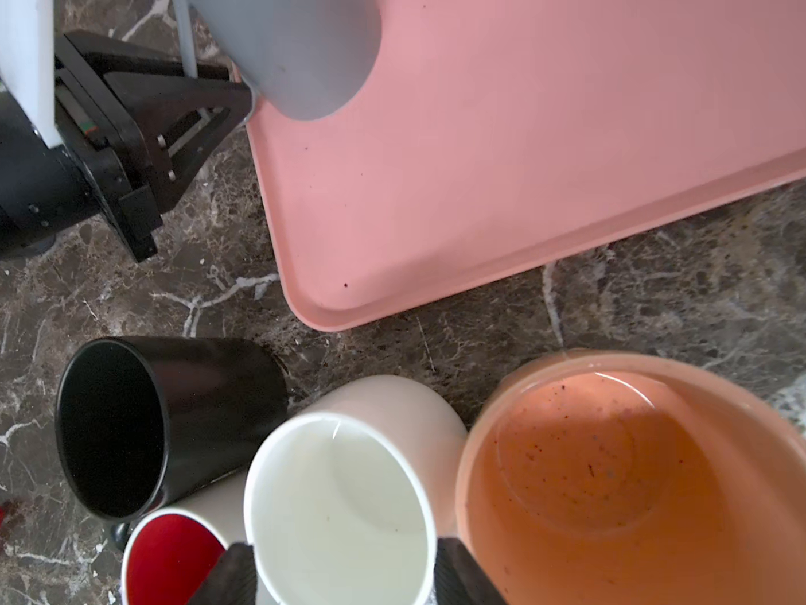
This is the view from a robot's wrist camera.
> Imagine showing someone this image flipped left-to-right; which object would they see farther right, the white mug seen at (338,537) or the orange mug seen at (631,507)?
The white mug.
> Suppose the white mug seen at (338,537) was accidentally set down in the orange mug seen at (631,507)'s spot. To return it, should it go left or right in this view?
Left.
